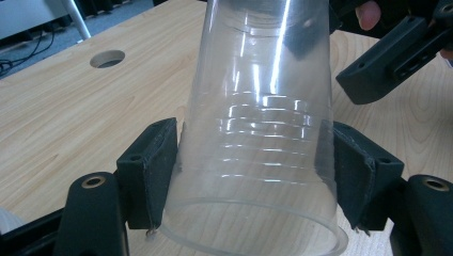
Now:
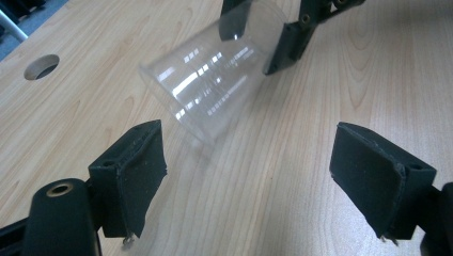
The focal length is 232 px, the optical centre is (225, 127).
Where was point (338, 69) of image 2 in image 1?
[395, 136]
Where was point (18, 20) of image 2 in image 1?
[85, 18]
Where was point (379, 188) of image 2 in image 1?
on the gripper
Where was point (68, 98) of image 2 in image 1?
[124, 92]
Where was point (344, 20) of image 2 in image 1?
[405, 91]
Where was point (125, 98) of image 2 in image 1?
[178, 106]
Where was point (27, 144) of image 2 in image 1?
[75, 122]
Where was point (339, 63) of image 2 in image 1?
[397, 130]
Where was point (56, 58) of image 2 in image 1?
[122, 54]
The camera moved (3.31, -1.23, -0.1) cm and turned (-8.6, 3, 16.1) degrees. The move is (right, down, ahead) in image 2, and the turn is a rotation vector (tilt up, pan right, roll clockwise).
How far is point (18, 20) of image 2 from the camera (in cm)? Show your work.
Same point in image 1: (85, 18)
Lens distortion: small
Without the rotation = (85, 18) rotated by (8.6, -3, -16.1) degrees = (23, 19)
Shift in x = 23 - 18 = 5 px, too small to triangulate
Depth by eye ~ 170.9 cm
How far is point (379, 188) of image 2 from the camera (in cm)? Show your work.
Same point in image 1: it moves with the camera, so can't triangulate
Depth by eye ~ 7.3 cm
